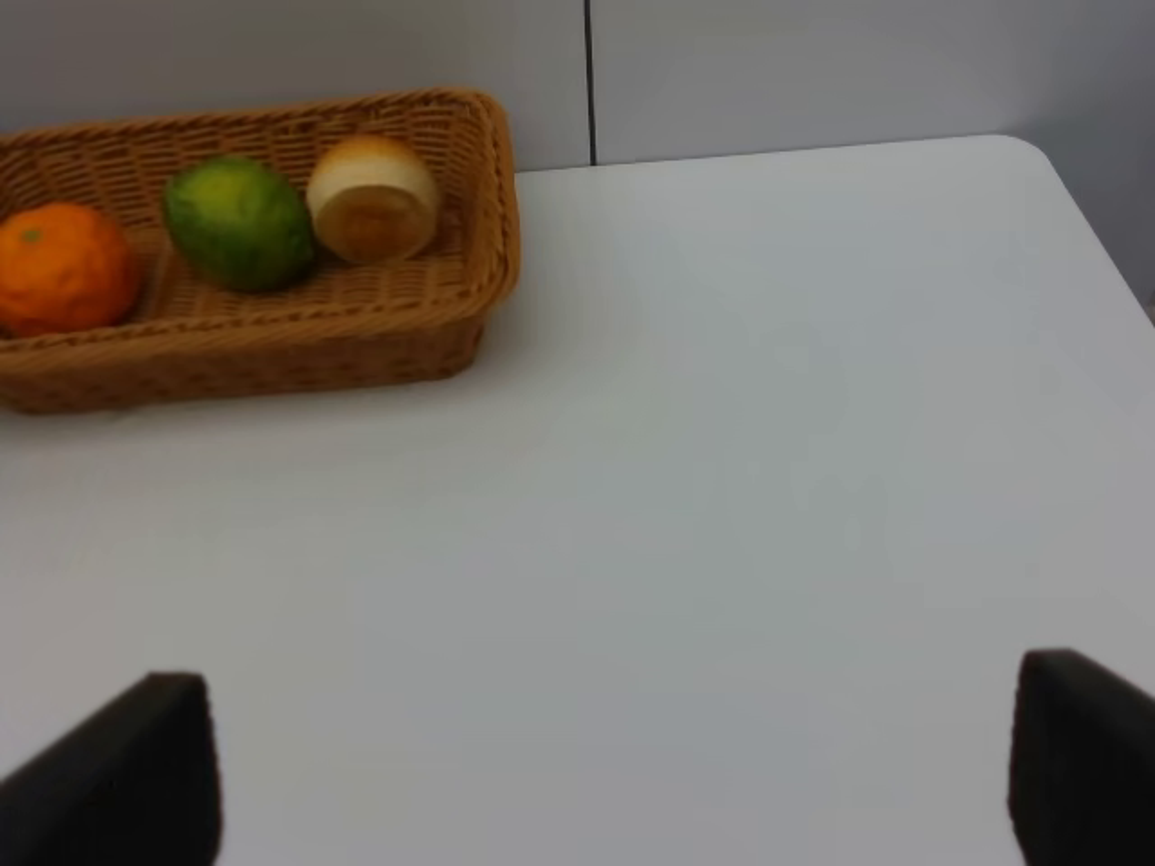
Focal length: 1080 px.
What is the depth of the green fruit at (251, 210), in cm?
56.6
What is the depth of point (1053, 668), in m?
0.109
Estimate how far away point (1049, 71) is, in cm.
64.2
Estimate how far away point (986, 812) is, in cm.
37.6
